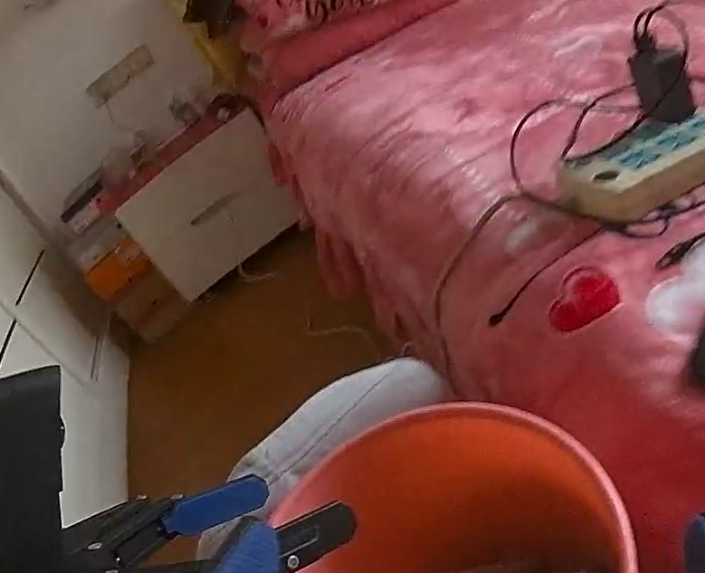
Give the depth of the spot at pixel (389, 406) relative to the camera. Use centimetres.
42.0 centimetres

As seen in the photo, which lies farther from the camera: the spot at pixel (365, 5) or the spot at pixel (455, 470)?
the spot at pixel (365, 5)

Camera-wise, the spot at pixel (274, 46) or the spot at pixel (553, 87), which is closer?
the spot at pixel (553, 87)

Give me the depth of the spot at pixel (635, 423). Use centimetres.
26.9 centimetres

